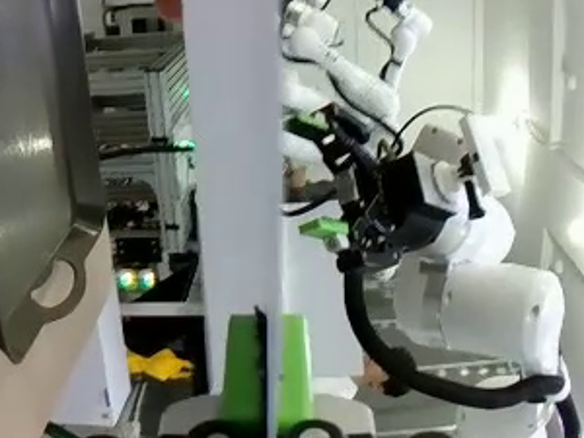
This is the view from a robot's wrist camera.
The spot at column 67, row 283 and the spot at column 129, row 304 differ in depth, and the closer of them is the spot at column 67, row 283.
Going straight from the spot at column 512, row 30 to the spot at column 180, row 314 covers 10 feet.
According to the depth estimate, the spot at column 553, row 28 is 12 feet from the camera.
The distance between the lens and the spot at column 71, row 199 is 2 feet.
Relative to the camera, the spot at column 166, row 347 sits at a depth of 9 feet.
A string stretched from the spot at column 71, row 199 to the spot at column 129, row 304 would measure 7 feet.
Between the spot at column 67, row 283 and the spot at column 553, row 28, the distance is 12 feet.
